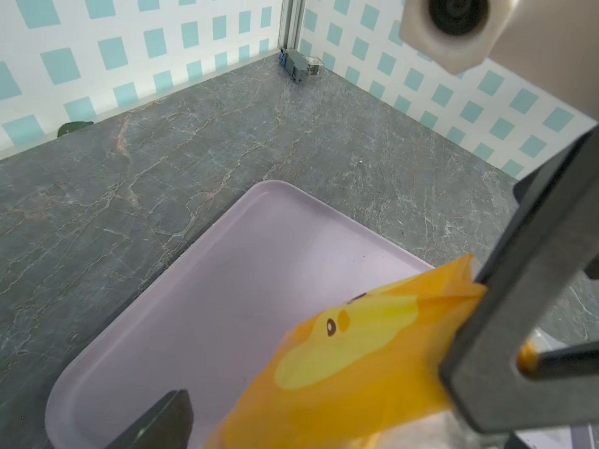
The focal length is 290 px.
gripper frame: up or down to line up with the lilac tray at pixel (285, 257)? down
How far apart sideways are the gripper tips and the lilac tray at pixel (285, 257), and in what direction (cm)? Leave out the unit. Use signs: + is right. -3.0
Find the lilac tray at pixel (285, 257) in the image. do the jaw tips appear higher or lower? Lower
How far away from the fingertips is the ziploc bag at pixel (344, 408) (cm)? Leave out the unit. 1.9
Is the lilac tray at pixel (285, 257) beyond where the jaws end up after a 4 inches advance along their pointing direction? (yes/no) Yes
